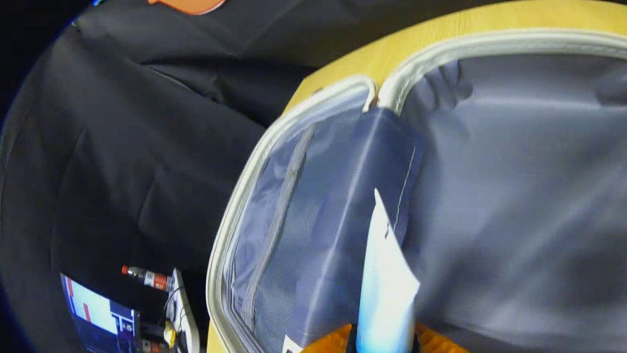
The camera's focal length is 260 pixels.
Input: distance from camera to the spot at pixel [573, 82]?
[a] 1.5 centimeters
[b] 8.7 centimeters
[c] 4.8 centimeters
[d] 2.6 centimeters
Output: [b]
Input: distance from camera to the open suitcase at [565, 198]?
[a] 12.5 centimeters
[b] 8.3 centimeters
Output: [b]
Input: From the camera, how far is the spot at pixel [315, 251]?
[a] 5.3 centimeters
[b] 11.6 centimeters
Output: [b]
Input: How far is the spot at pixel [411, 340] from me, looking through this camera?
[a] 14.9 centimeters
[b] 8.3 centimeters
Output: [b]
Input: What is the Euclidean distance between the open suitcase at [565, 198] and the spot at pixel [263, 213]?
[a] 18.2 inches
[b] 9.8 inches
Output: [b]
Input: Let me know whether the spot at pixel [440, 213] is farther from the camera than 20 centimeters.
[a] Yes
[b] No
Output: [b]
